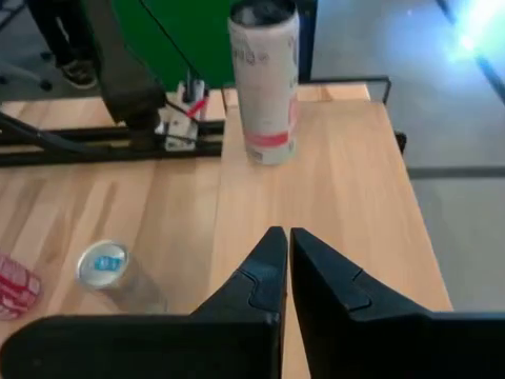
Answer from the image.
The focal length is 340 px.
Input: up or down, end-effector frame, gripper line to the white canned beverage at (264, 22), how far
Measure in centimetres.
Output: 8.1 cm up
Input: What is the distance between the camera and the white canned beverage at (264, 22)? Measure in centimetres.
Output: 26.0 cm
Input: The white canned beverage at (264, 22), left or right of the fingertips, and how much? Measure in centimetres.
Output: 0.9 cm to the left
